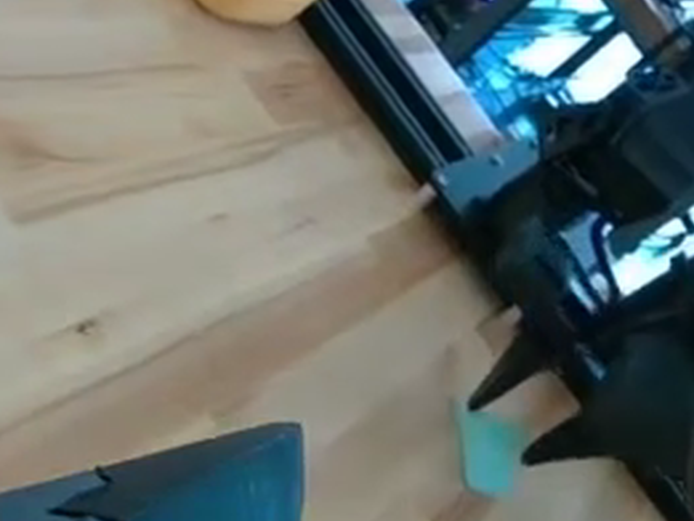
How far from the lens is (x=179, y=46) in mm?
535

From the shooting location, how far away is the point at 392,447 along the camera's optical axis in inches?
17.95

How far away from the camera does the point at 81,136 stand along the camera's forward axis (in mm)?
434

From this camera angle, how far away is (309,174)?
55.0cm

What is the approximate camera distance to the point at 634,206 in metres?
0.565

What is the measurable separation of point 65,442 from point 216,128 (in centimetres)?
23.2

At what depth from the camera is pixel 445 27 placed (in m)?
2.610

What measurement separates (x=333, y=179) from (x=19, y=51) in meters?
0.202

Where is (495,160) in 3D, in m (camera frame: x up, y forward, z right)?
(0.080, 0.692, 0.121)

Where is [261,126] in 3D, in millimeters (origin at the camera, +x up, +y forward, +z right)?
(83, 546, -52)

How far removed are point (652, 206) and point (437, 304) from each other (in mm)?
157

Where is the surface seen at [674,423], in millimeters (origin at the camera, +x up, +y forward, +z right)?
(-76, 385, 152)

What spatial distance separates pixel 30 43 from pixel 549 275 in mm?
351

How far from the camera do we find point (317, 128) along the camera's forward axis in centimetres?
58.9

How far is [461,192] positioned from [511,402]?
16.0cm

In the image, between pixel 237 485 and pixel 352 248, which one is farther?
pixel 352 248

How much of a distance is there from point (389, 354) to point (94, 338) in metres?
0.185

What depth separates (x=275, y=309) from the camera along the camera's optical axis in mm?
456

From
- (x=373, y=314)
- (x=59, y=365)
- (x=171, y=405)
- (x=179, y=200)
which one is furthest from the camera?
(x=373, y=314)

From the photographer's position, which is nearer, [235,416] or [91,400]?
[91,400]

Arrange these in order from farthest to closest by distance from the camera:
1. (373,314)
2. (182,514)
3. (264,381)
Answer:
(373,314)
(264,381)
(182,514)

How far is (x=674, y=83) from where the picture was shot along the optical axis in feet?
1.790

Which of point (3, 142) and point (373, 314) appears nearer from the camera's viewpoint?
point (3, 142)
